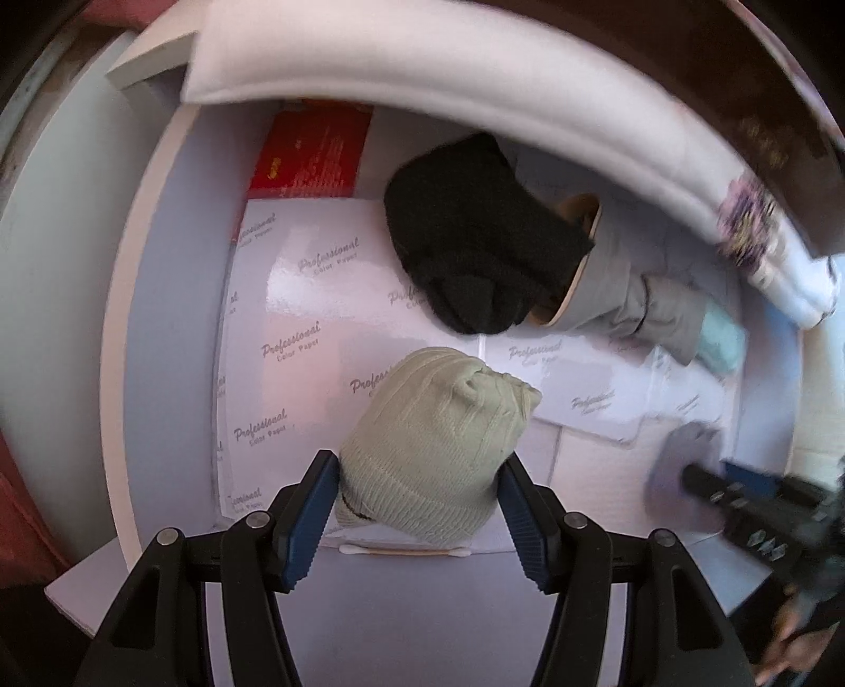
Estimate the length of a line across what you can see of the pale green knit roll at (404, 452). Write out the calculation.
Actual span ≈ 5.9 cm
Endpoints: (350, 431), (496, 490)
Apparent span = √((496 - 350)² + (490 - 431)²) = 157 px
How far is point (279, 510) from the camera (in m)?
0.08
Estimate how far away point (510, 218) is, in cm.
13.3
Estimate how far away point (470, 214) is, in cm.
13.8
